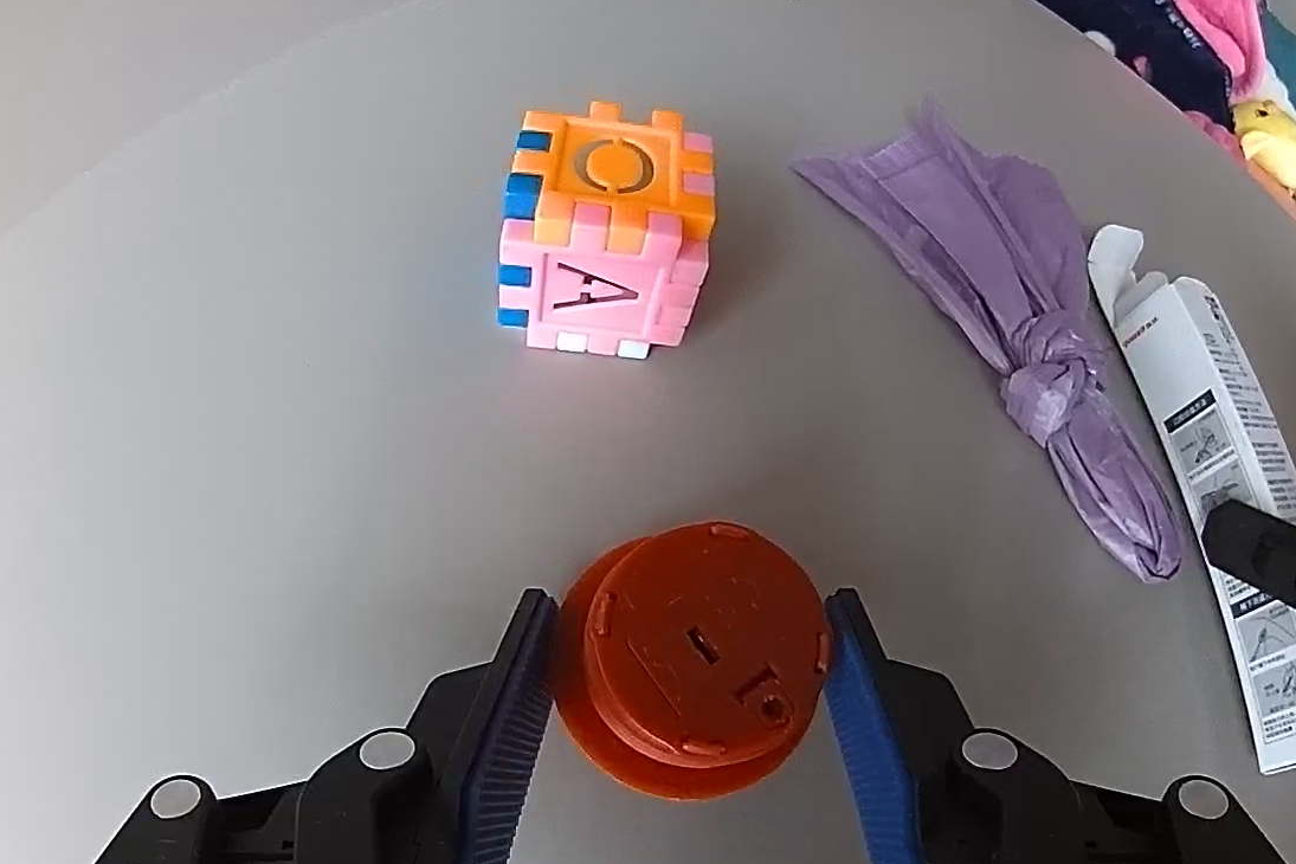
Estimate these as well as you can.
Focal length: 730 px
Input: Which is nearer to us in this shot, the table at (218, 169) or the orange cap?
Output: The orange cap.
Input: 0.02 m of clearance, enough for the orange cap? (Y/N)
Output: N.
